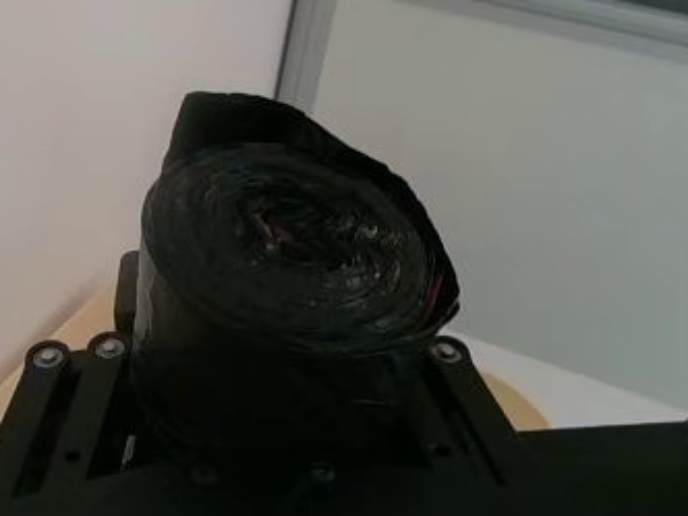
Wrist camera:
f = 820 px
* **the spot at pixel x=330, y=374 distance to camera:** 126 mm
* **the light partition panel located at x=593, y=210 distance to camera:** 773 mm
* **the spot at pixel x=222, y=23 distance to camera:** 521 mm
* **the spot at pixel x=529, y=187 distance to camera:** 771 mm
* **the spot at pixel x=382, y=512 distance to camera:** 123 mm
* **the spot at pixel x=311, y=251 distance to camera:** 135 mm
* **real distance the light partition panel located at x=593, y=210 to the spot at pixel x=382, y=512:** 690 mm
